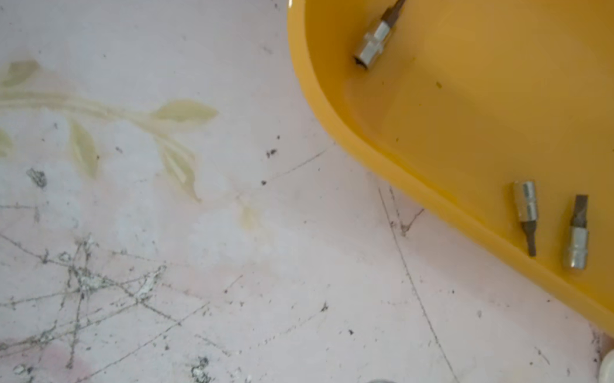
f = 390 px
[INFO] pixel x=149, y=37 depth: 19.8 cm.
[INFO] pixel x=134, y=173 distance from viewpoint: 19.8 cm.
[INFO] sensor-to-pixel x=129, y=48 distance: 19.9 cm.
